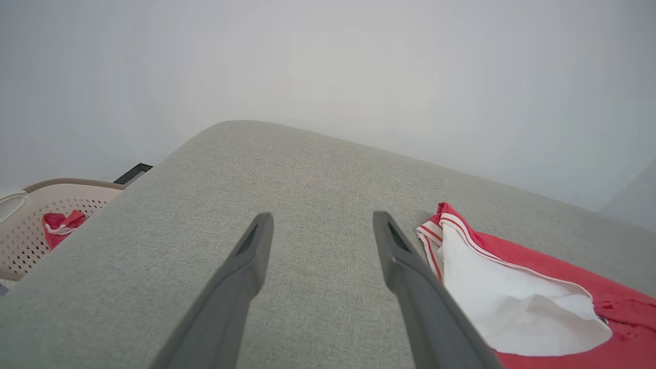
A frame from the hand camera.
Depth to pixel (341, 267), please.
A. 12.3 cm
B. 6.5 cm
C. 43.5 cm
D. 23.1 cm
D. 23.1 cm
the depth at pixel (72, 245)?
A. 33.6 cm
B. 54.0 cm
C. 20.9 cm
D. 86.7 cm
C. 20.9 cm
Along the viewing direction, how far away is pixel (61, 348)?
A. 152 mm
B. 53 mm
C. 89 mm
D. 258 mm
A. 152 mm
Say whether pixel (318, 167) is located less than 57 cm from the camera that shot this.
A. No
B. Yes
B. Yes
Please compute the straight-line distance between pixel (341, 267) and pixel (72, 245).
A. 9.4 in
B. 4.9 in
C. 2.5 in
A. 9.4 in
